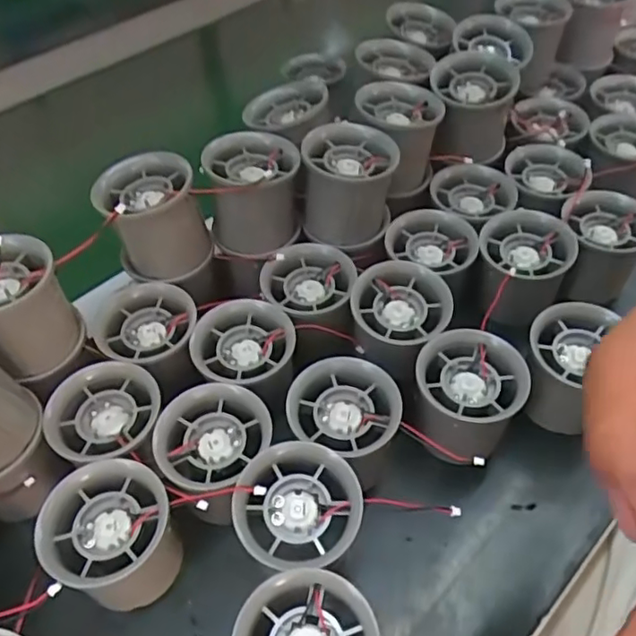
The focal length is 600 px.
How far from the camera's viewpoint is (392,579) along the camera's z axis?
0.299 meters

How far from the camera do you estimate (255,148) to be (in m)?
0.364

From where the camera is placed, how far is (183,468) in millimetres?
285

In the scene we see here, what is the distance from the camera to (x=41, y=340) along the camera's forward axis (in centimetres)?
30.4

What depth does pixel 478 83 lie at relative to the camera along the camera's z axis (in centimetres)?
40.2

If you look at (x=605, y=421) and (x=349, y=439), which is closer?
(x=605, y=421)

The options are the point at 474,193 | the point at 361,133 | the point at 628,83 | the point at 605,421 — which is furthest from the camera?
the point at 628,83

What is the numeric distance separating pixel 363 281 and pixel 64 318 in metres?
0.164

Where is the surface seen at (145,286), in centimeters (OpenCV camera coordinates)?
(-10.0, -1.8, 34.8)

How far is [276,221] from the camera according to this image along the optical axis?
372 millimetres

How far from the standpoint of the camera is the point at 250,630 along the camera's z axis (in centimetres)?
23.5

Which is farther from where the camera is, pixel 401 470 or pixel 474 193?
pixel 474 193

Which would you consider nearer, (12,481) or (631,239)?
(12,481)

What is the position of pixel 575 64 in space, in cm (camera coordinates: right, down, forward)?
(21.1, -20.7, 49.1)

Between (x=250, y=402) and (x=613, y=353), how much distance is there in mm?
191

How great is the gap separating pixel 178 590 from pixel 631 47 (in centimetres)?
55.0

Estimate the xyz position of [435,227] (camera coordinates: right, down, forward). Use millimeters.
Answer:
(76, -59, 389)

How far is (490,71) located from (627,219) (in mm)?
133

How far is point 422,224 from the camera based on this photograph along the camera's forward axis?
0.387m

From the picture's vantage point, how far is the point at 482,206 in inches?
15.82

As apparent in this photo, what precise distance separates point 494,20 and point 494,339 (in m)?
0.256

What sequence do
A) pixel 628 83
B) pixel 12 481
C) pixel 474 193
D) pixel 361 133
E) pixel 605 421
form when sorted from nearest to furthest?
1. pixel 605 421
2. pixel 12 481
3. pixel 361 133
4. pixel 474 193
5. pixel 628 83

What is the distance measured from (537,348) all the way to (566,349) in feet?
0.061
